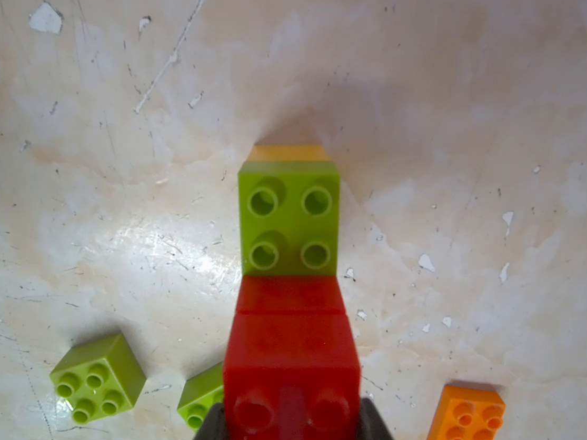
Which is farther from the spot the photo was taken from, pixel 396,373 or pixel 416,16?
Pixel 396,373, I'd say.

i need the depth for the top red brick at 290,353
Its depth is about 0.084 m.

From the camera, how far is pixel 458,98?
Around 0.158 m.

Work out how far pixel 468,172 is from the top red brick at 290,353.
Roughly 0.128 m.

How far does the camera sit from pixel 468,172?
Looks like 0.168 m.

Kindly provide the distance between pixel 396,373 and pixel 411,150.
I'd say 0.117 m.

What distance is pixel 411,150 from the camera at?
Around 0.164 m.

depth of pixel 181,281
Estimated at 0.181 m.

